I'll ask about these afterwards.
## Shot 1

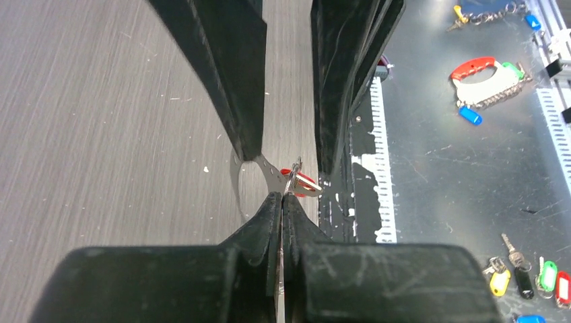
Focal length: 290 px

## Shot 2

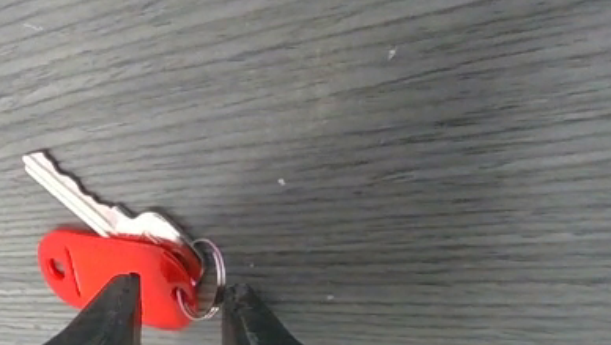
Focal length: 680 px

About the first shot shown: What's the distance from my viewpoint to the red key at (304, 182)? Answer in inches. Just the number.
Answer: 6.2
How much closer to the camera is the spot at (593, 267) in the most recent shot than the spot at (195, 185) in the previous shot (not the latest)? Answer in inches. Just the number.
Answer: 14.3
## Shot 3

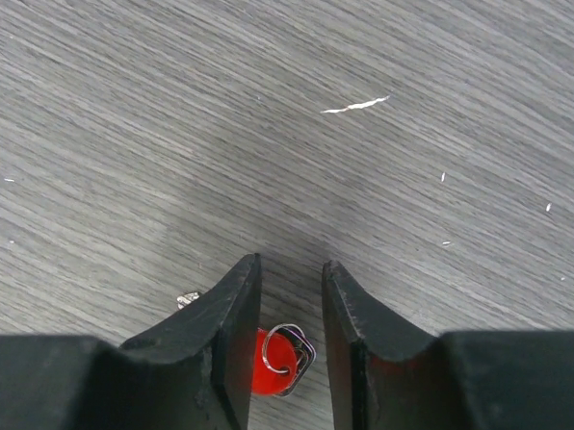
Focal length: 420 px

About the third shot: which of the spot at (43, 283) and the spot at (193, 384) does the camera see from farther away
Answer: spot at (43, 283)
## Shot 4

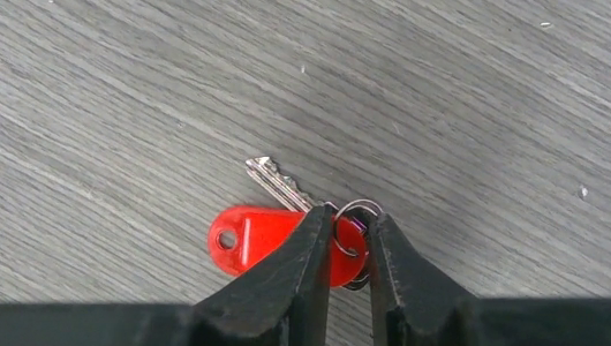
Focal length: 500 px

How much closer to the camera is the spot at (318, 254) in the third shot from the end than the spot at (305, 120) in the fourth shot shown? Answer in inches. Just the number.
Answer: 0.8
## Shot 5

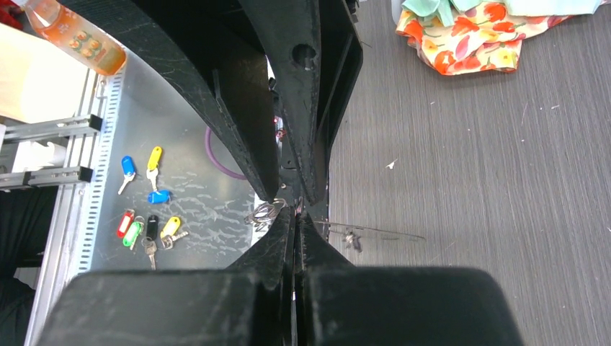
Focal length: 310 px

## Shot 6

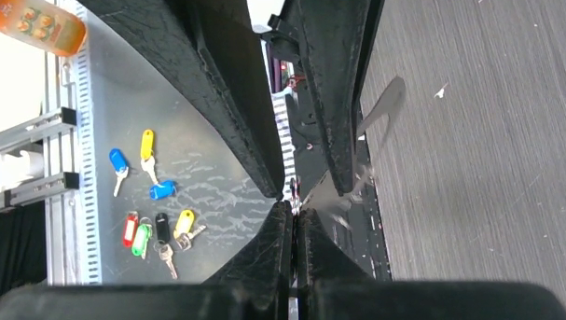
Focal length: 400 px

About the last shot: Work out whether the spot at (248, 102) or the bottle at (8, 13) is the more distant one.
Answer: bottle at (8, 13)
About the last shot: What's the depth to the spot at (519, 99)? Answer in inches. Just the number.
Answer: 17.4
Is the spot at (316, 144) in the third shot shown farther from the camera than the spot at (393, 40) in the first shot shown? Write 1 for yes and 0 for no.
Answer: 0
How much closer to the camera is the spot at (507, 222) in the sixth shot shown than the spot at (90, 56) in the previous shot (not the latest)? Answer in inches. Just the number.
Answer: 7.7
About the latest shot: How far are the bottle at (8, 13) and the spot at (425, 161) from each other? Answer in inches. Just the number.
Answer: 25.4
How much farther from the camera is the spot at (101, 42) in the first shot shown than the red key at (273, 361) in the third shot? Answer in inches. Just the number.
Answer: 16.8
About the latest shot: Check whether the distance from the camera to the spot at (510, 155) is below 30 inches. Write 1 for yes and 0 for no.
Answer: 1
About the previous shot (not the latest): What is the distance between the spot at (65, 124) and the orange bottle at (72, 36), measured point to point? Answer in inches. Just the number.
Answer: 7.7
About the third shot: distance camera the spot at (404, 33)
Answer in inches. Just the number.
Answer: 6.1
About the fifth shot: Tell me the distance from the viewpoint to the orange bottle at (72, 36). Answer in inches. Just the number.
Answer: 22.9
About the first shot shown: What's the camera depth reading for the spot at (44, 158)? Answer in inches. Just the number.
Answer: 18.8
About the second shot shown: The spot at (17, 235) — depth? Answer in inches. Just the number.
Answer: 6.7
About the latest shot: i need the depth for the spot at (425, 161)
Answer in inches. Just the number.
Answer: 18.8
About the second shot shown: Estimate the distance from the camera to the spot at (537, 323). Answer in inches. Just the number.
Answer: 4.9
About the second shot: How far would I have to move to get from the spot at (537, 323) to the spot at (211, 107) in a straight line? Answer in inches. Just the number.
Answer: 2.8
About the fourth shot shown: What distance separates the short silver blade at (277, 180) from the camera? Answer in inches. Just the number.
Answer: 6.3
